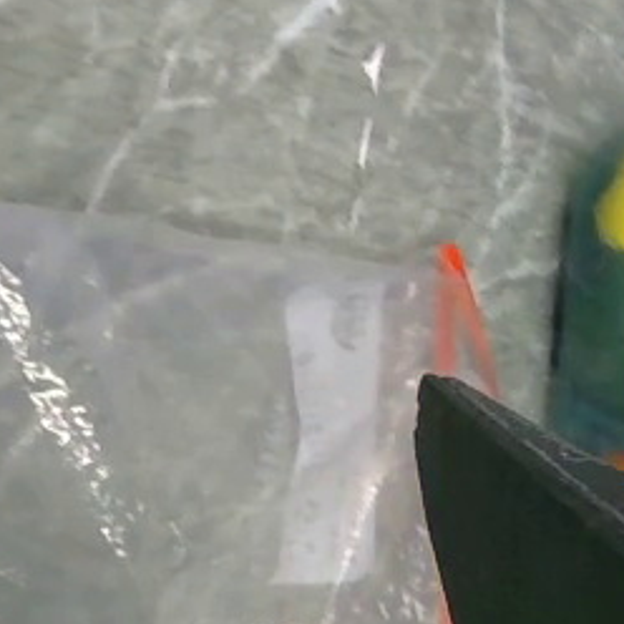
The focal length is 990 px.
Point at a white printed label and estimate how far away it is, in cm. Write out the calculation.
Position in the image: (333, 325)
Edges: (325, 581), (336, 290)
Span in the image = √((336 - 325)² + (581 - 290)²) = 291 px
Real span ≈ 13.1 cm
Depth = focal length · real span / span in the image = 990 · 13.1 / 291 = 44.6 cm
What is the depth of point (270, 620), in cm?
42.3
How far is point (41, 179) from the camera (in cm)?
38.6
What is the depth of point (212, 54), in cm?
42.9
